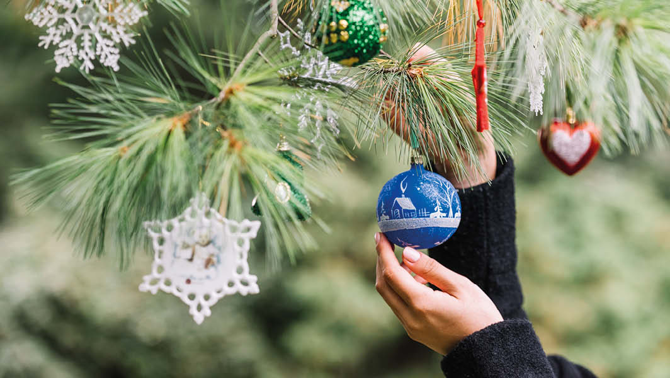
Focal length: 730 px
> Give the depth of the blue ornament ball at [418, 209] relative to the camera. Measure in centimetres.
59.1 centimetres.
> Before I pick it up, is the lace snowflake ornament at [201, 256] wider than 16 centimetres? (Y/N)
N.
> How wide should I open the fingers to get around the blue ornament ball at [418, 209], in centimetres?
Roughly 6.9 centimetres.
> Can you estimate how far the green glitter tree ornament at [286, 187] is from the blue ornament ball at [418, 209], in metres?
Somewhere around 0.131 metres.
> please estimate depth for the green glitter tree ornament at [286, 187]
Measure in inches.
It's 20.1 inches away.
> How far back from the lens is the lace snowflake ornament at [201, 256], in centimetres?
I'd say 53.3 centimetres.
